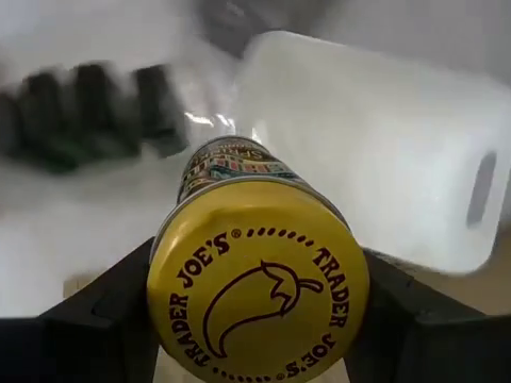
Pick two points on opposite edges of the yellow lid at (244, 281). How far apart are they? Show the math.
Physical span ≈ 4.6 cm
Edge pixels: (148, 281), (367, 281)
Apparent span = 367 - 148 = 219 px
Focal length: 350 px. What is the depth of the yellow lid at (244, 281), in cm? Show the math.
Depth = focal length · physical span / apparent span = 350 · 4.6 / 219 = 7.4 cm
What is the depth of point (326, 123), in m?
0.330
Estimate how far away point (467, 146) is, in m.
0.285
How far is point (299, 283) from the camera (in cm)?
7.0
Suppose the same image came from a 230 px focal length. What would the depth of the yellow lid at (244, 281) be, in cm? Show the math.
Depth = focal length · physical span / apparent span = 230 · 4.6 / 219 = 4.8 cm
